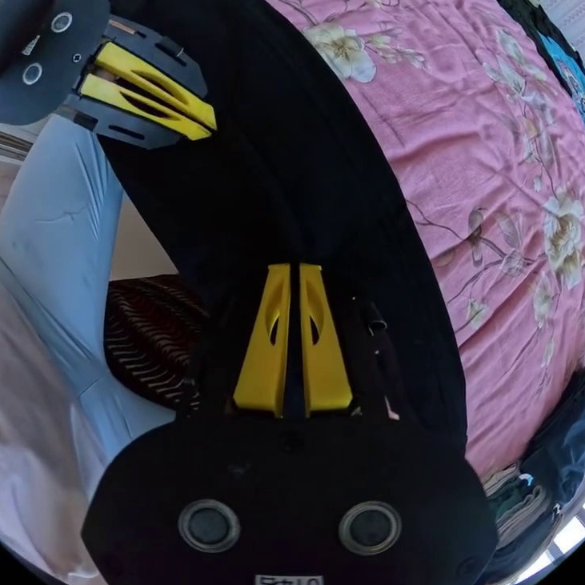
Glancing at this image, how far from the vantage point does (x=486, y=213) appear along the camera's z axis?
0.522 ft

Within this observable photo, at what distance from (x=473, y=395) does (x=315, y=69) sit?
366 mm

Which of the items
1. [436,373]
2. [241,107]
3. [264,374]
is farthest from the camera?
[436,373]

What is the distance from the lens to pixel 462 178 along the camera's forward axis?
6.00 inches

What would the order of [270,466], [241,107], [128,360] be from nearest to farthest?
[270,466], [241,107], [128,360]

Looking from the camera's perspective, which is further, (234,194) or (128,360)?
(128,360)

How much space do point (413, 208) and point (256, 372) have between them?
0.17m

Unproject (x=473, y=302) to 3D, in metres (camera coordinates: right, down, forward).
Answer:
(0.174, 0.015, 0.175)

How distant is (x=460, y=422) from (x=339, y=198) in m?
0.28

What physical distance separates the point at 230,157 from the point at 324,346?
0.15 m

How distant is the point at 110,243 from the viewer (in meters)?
0.26

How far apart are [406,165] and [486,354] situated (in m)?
0.21

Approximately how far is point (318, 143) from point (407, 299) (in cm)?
14.3

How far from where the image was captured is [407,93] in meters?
0.14

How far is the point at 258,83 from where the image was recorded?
0.428 ft

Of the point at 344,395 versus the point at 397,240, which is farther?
the point at 397,240

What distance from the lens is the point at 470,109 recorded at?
0.14 metres

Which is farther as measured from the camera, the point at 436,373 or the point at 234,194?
the point at 436,373

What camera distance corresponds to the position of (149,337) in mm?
297

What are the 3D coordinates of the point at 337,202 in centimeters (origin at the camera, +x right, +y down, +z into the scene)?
(3.3, -6.5, 15.4)

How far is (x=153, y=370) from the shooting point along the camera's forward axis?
261 millimetres

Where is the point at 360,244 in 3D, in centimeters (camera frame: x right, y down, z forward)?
(5.2, -3.6, 16.3)

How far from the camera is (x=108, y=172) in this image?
0.21m
